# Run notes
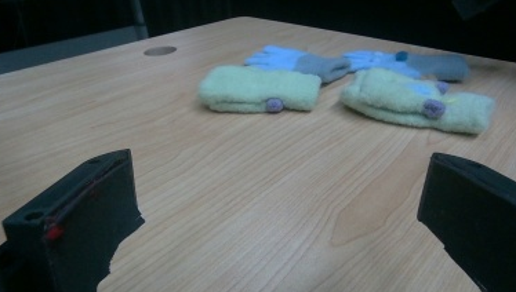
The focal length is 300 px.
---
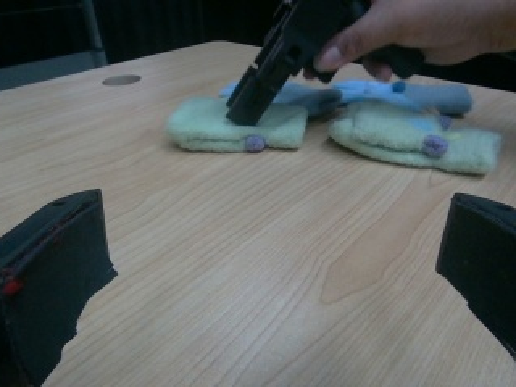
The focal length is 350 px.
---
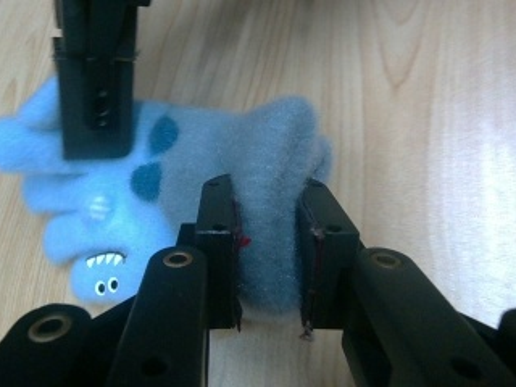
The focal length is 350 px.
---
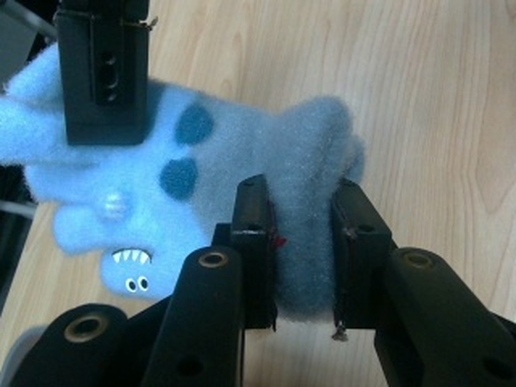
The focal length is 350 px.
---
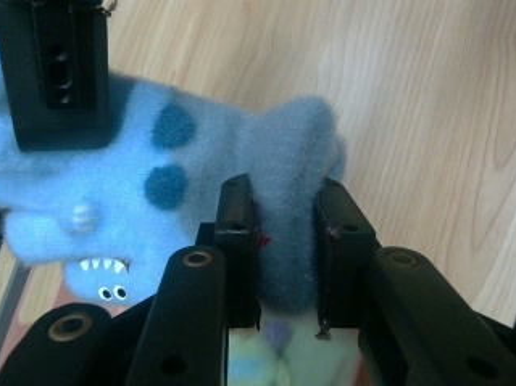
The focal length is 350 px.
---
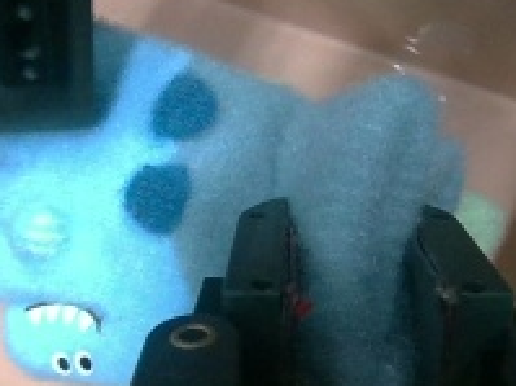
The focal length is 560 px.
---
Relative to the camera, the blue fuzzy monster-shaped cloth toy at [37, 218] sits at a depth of 10.7 centimeters.
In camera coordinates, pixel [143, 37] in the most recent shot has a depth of 10.9 centimeters.
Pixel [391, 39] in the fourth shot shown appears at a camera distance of 25.8 centimeters.
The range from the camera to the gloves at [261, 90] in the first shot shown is 27.9 centimeters.
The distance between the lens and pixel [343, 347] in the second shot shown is 14.3 centimeters.
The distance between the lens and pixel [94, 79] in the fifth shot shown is 8.0 centimeters.
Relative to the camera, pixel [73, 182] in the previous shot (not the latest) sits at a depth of 11.2 centimeters.
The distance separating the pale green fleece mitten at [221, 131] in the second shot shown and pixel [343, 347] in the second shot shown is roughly 18.2 centimeters.
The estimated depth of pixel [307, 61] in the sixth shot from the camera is 19.0 centimeters.
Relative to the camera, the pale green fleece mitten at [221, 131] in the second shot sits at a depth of 27.3 centimeters.
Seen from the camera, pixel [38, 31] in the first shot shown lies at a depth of 140.8 centimeters.
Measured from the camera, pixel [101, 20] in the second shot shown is 151.5 centimeters away.
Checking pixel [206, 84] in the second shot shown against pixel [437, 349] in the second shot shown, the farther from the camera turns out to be pixel [206, 84] in the second shot shown.
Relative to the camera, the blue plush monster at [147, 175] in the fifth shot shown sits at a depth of 9.8 centimeters.
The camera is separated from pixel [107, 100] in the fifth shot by 8.5 centimeters.
